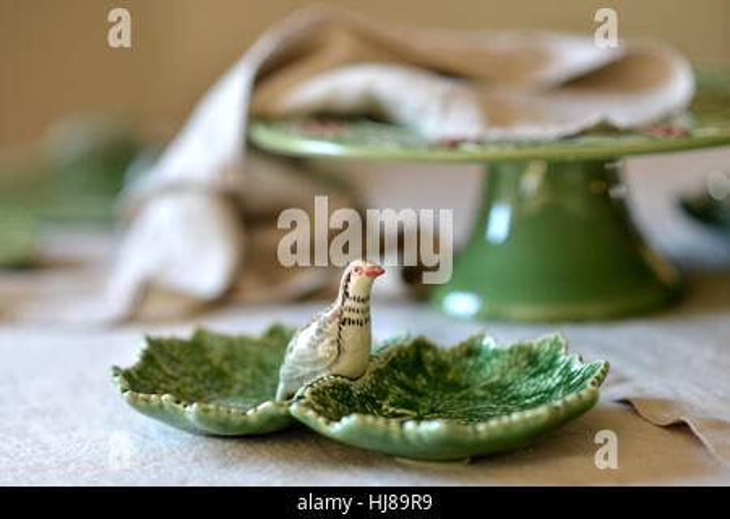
closest between the green ceramic leaf dish at (x=453, y=396) and the beige linen napkin at (x=362, y=81):
the green ceramic leaf dish
the ceramic bird figurine length estimate:
6.9 centimeters
measured depth of the ceramic bird figurine:
67.0 centimeters
